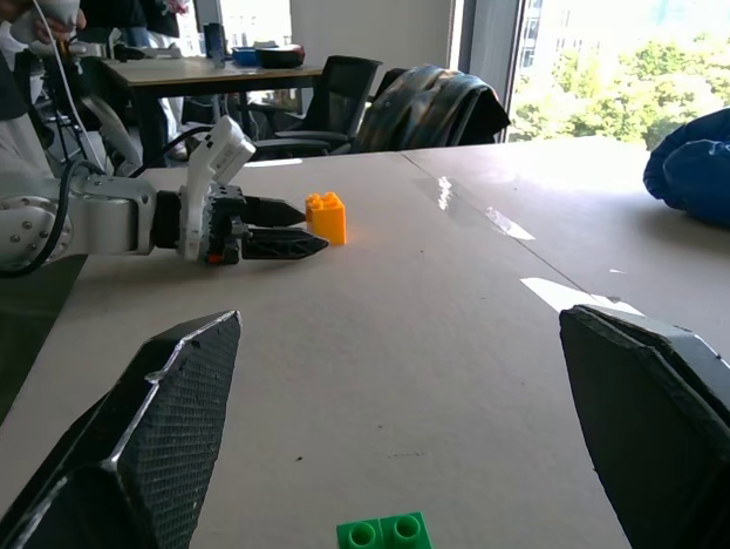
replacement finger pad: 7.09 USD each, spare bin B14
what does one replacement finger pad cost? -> One replacement finger pad costs 7.09 USD.
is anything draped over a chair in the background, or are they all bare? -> One of the chairs has a striped or plaid cloth draped over it.
Depth difference? the spot at pixel (438,212) vs. the spot at pixel (184,391). -> Roughly 456 mm
Checking: how far is the spot at pixel (607,261) from my camera right now? -> Roughly 429 mm
Compute the depth of the green cube at (384,535) in camera coordinates. -> Roughly 154 mm
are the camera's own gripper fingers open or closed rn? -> Open, fingers wide apart
Depth estimate for the spot at pixel (591,189), please. -> Roughly 610 mm
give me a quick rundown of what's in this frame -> A wrist camera looks out over a pale tabletop, with dark gripper fingers on both sides and a green studded block at the bottom edge. Another robot arm reaches in from the left, its gripper by an orange studded block. Behind are another table, office chairs, a person partly in view and a bright window with trees outside.
